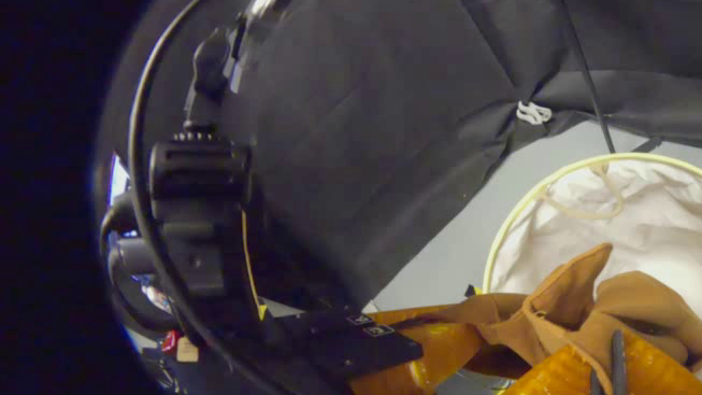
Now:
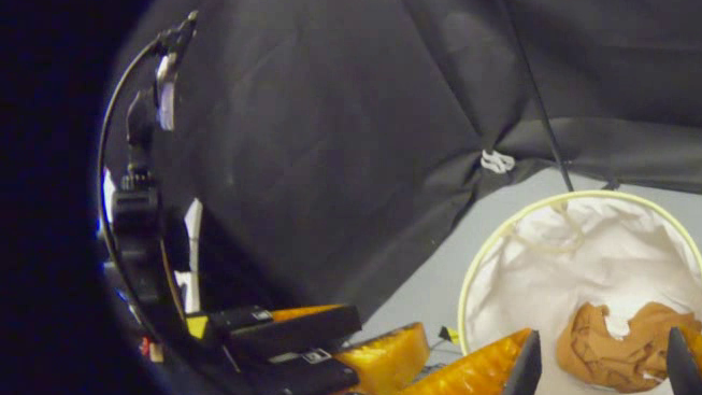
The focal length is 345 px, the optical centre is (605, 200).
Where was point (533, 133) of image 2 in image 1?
[573, 85]
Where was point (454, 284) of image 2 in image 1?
[482, 247]
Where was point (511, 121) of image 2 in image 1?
[549, 71]
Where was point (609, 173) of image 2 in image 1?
[650, 129]
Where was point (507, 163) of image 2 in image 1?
[544, 114]
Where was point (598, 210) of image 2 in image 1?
[641, 174]
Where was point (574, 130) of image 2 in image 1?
[616, 83]
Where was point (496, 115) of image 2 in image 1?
[533, 66]
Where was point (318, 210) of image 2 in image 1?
[345, 167]
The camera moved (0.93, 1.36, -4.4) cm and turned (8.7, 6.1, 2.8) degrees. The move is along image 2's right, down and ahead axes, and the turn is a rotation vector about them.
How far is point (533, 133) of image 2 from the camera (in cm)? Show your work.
Same point in image 1: (573, 85)
Lens distortion: too large to triangulate
Depth: about 107.2 cm
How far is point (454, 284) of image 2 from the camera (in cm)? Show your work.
Same point in image 1: (482, 247)
Lens distortion: too large to triangulate
Depth: about 93.7 cm
